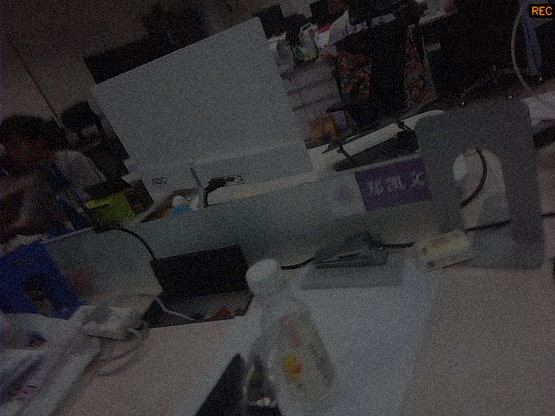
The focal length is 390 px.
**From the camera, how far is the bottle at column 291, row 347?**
approx. 451 mm

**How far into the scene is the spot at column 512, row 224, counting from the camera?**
approx. 615 mm

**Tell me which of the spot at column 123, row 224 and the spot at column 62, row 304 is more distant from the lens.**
the spot at column 123, row 224

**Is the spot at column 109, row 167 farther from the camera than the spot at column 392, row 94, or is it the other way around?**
the spot at column 109, row 167

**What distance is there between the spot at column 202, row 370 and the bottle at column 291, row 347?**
approx. 253 mm

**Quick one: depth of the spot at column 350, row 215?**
approx. 724 mm

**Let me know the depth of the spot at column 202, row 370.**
approx. 636 mm

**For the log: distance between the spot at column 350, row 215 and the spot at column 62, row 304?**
approx. 756 mm

